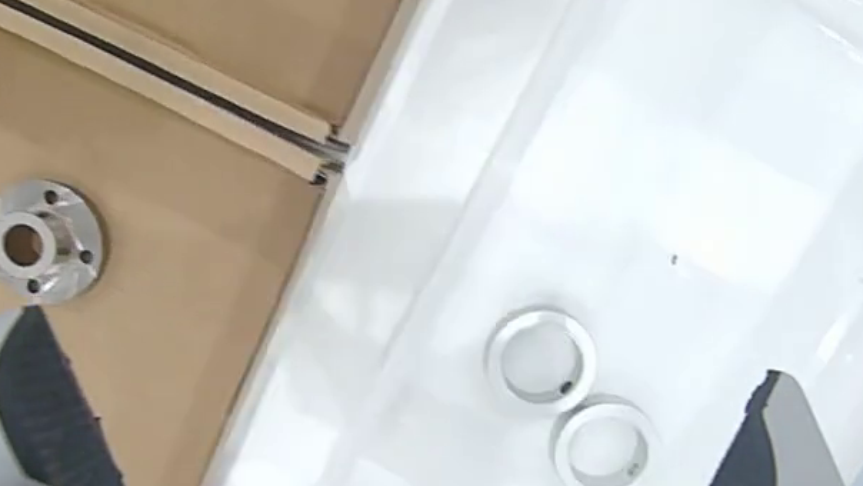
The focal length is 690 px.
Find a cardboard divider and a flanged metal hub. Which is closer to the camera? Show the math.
Cardboard divider: at (57, 27), depth ≈ 23.4 cm
Flanged metal hub: at (45, 243), depth ≈ 29.2 cm
Depths: 23.4 < 29.2
Answer: cardboard divider
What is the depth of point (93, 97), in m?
0.299
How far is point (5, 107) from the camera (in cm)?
30.1
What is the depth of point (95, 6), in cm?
29.1
